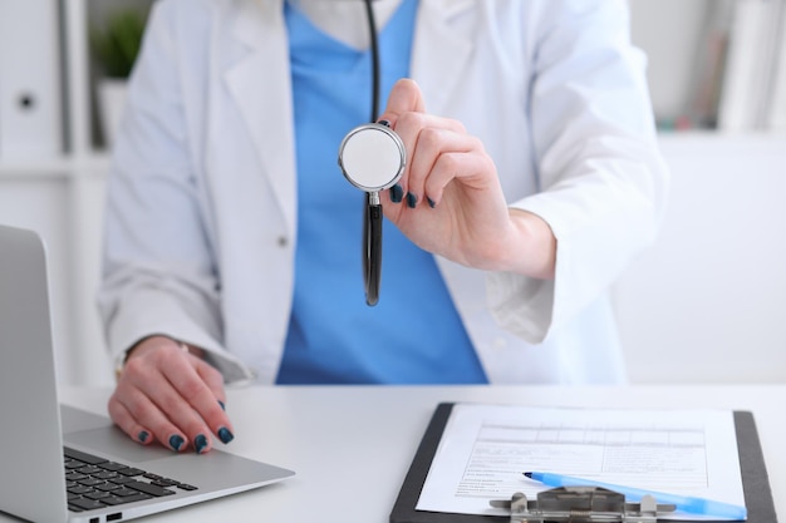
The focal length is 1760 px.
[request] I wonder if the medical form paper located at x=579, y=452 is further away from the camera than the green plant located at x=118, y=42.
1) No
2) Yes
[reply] 1
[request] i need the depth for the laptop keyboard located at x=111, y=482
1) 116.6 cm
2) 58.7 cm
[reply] 1
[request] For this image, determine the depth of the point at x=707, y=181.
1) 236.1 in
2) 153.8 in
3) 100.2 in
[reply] 3
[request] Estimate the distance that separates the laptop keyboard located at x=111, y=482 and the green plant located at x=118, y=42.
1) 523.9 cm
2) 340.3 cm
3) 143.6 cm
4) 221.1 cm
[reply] 3
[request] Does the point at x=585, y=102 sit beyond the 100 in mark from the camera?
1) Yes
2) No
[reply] 2
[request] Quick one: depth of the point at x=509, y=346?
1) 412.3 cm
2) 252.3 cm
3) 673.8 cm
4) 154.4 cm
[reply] 4
